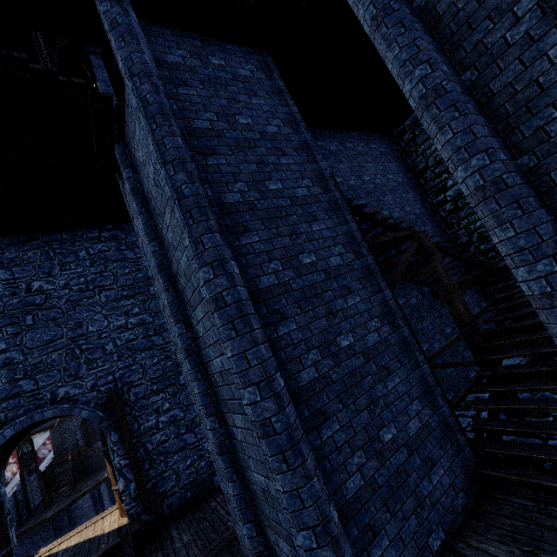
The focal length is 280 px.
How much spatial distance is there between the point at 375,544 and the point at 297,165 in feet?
19.9

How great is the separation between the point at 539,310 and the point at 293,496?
12.0ft

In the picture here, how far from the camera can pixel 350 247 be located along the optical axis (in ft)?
17.8

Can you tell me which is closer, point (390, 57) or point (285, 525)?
point (285, 525)

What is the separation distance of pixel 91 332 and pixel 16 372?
6.66 ft

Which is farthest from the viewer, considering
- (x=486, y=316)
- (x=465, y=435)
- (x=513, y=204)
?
(x=486, y=316)

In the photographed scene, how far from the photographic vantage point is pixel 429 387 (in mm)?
4984

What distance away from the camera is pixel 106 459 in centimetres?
869

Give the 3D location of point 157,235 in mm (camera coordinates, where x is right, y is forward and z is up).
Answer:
(-2049, 4734, 732)

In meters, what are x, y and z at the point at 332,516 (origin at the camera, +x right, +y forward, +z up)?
(0.58, 2.97, -2.54)

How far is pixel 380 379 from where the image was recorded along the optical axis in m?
4.56

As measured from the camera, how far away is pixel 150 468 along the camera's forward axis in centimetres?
848

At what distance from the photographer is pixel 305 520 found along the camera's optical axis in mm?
2848

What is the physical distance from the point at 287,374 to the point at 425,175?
11410 millimetres

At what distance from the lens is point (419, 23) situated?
165 inches

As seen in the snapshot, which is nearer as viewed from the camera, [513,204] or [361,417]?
[513,204]

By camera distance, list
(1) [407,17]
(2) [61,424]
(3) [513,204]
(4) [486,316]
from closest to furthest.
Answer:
(3) [513,204] → (1) [407,17] → (4) [486,316] → (2) [61,424]

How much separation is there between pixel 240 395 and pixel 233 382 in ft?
0.59

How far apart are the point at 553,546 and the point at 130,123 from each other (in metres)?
8.25

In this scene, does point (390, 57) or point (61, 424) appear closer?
point (390, 57)

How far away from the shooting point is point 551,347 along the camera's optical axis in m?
5.22

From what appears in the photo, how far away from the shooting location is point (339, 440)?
12.6 feet

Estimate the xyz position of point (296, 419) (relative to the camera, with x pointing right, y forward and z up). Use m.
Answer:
(0.21, 3.22, -1.64)
